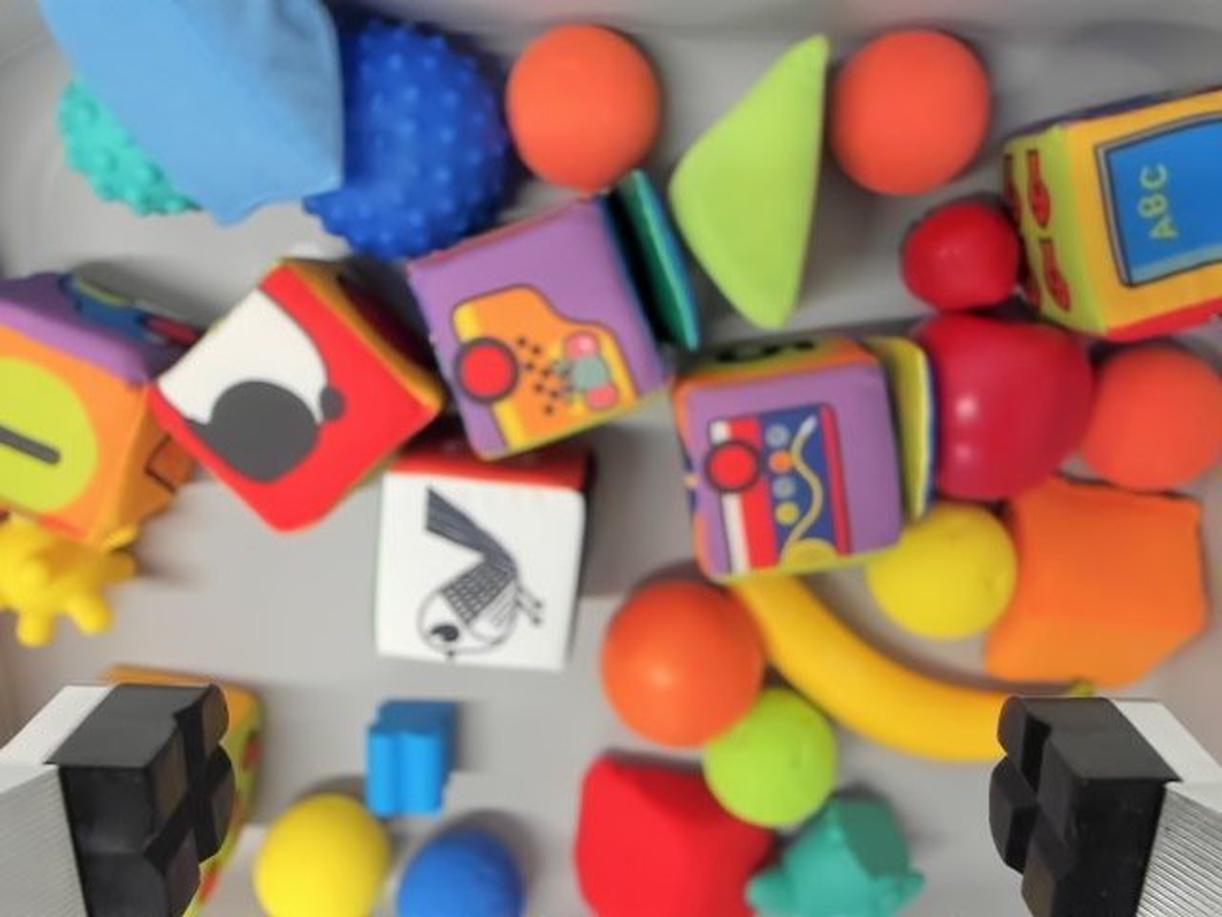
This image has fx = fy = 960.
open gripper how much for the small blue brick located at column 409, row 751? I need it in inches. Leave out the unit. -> 1.5
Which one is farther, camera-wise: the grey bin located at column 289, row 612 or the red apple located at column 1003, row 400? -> grey bin
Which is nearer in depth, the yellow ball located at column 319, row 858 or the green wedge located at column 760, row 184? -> green wedge
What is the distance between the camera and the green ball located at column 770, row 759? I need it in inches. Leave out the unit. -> 16.8
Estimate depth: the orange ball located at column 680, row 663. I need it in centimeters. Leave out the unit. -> 40.6
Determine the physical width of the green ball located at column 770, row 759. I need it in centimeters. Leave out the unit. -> 6.0
